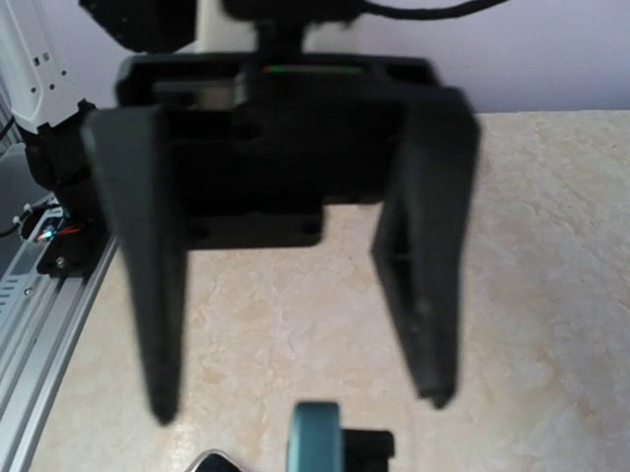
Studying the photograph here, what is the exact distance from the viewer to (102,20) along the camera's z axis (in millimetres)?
231

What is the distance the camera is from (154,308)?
0.111 meters

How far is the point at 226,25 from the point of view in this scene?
140 mm

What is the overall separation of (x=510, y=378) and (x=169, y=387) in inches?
12.82

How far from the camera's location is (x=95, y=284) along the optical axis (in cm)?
49.3

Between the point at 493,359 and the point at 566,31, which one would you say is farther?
the point at 566,31

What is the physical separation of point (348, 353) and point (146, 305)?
0.309m

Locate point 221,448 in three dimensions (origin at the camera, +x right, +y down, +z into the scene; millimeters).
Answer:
(-65, 157, 352)

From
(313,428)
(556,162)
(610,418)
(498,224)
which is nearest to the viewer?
(313,428)

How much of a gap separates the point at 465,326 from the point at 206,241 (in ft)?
0.964

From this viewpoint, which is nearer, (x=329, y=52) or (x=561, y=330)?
(x=329, y=52)

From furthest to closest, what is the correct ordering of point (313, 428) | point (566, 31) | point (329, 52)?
point (566, 31)
point (329, 52)
point (313, 428)

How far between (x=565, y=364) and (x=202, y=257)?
1.152ft

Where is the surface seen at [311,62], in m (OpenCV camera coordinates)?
(0.000, -0.053, 0.147)

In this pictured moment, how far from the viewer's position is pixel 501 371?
0.370 meters

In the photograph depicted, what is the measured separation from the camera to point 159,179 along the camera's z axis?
12.2 centimetres

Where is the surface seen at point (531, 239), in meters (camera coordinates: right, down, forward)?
(0.216, 0.003, 0.467)

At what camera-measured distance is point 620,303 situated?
39.8 cm

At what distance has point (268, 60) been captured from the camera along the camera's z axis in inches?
5.74

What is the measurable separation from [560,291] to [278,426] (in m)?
0.269

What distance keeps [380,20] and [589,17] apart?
0.283m

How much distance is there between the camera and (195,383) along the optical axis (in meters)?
0.397

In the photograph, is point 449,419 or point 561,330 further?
point 561,330
